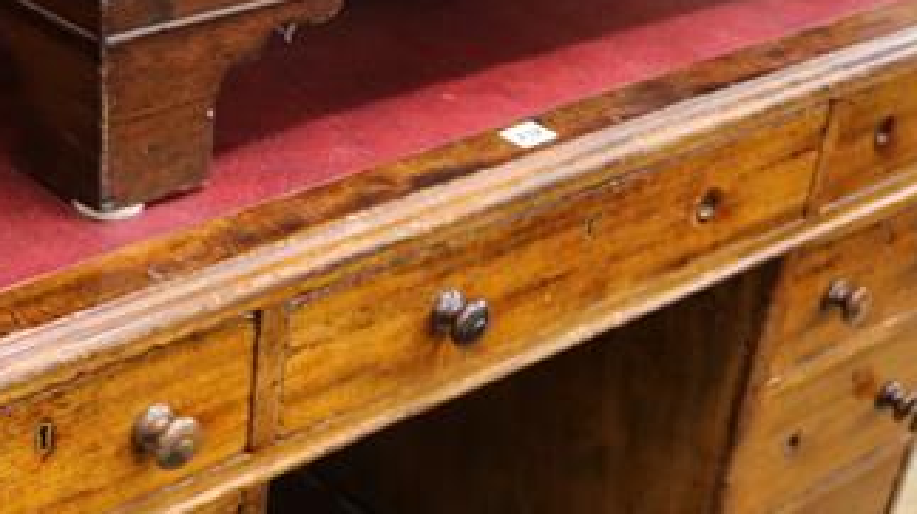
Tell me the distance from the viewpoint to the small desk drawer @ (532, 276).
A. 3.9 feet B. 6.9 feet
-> B. 6.9 feet
